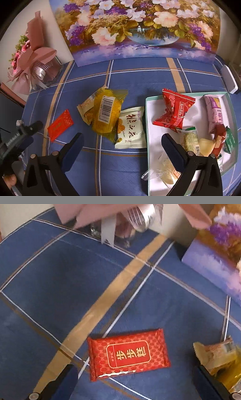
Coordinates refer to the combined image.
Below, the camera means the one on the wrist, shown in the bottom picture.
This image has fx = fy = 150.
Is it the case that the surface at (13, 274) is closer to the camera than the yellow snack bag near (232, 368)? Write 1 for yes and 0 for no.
0

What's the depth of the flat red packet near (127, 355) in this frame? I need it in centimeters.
18.8 centimeters

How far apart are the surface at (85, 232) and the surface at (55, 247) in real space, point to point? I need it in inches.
3.4 inches

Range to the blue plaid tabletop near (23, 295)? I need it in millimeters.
225 millimeters

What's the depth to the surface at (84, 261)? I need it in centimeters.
28.0 centimeters

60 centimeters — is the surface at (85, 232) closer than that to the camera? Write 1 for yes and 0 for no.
1

